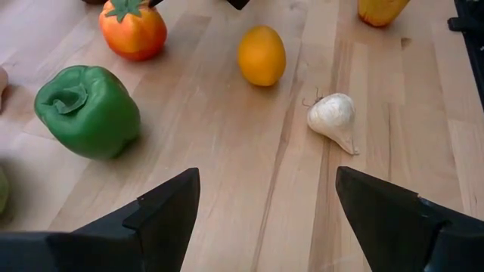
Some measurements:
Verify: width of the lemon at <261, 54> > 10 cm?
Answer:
No
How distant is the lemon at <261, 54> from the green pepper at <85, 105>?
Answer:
17.7 cm
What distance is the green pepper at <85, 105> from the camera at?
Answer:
19.8 cm
